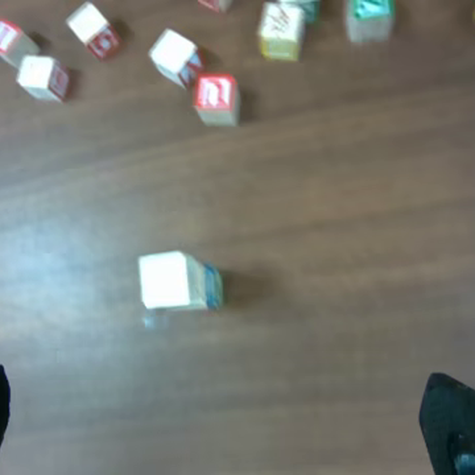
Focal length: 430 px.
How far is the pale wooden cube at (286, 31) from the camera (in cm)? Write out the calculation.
Real size ≈ 3.6 cm
Endpoints: (259, 30), (302, 33)
Size in the image = sqrt((302 - 259)^2 + (33 - 30)^2) = 43 px
Distance from the camera = focal length * real size / size in the image = 430 * 3.6 / 43 = 36.0 cm
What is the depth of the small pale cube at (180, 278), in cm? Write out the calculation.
Real size ≈ 3.6 cm
Endpoints: (180, 252), (180, 309)
Size in the image = 309 - 252 = 57 px
Distance from the camera = focal length * real size / size in the image = 430 * 3.6 / 57 = 27.2 cm
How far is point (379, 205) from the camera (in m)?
0.34
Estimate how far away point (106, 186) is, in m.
0.39
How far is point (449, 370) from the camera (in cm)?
30.9
